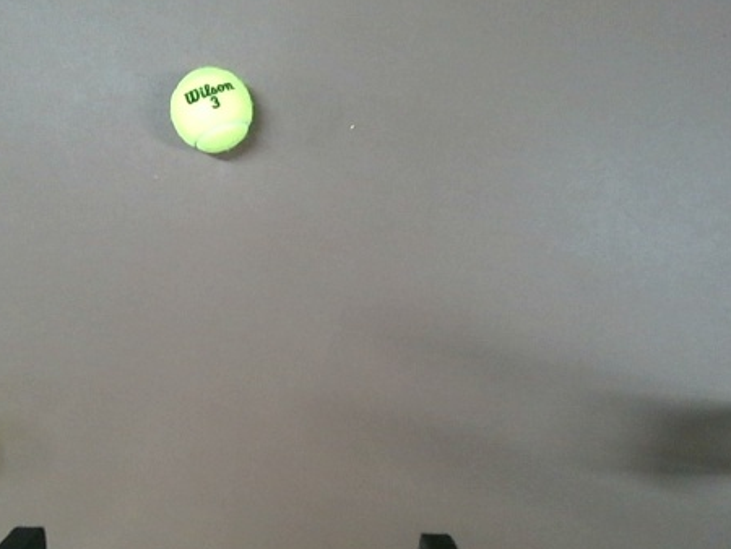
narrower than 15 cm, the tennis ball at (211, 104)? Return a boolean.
True
